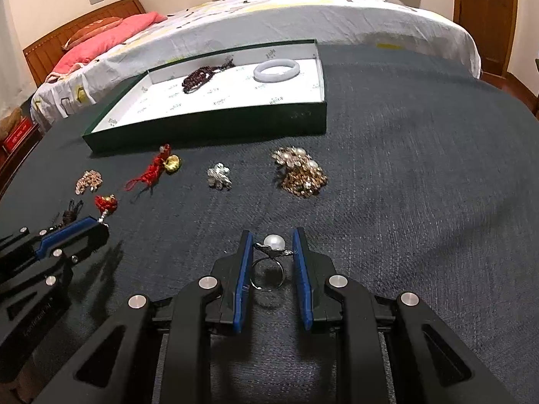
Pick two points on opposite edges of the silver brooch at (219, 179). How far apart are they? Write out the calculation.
Actual size ≈ 2.2 cm
Edges: (218, 162), (220, 189)
Apparent size = sqrt((220 - 218)^2 + (189 - 162)^2) = 27 px
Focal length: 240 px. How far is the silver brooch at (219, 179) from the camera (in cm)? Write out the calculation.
Depth = focal length * actual size / apparent size = 240 * 2.2 / 27 = 19.6 cm
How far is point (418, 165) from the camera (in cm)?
16.9
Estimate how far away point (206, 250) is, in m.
0.152
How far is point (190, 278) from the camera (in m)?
0.139
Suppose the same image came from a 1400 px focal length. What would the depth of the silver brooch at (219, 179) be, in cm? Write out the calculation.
Depth = focal length * actual size / apparent size = 1400 * 2.2 / 27 = 114.1 cm
